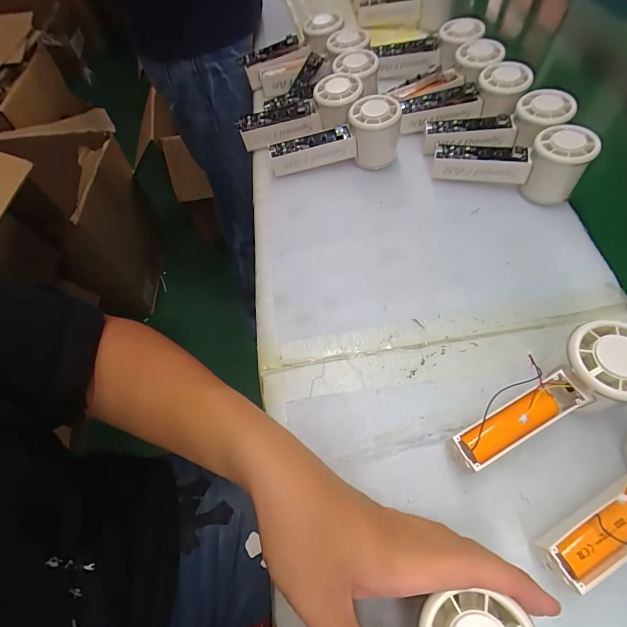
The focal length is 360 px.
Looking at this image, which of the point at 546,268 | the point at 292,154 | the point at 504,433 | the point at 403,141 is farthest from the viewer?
the point at 403,141

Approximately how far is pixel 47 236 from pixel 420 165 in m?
0.85

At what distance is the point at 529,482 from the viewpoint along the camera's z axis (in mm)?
260

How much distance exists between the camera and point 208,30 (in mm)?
617

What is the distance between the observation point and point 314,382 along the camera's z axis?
0.30m

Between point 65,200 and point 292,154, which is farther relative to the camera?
point 65,200

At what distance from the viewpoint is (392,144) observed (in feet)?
1.35

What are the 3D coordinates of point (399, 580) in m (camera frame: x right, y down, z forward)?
(0.043, 0.133, 0.180)

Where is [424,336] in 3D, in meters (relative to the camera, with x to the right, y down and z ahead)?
(0.100, 0.021, 0.322)

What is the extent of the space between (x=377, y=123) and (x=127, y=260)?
1.00 m

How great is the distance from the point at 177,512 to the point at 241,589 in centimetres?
10.5

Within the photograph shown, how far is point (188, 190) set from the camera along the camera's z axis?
3.491 feet

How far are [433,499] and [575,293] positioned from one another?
9.21 inches

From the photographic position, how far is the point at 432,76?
0.47 m

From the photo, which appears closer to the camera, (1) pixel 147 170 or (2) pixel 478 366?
(2) pixel 478 366

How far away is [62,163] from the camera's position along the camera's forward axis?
1095 millimetres

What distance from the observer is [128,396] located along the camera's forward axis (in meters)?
0.28

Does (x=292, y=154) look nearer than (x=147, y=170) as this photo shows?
Yes

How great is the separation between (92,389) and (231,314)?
0.85m

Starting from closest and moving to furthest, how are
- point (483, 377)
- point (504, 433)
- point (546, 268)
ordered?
point (504, 433) → point (483, 377) → point (546, 268)

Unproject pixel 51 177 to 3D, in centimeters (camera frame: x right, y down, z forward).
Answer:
(-82.3, -42.6, 113.0)

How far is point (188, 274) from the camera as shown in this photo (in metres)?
1.25

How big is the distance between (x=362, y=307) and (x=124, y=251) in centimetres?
103.2
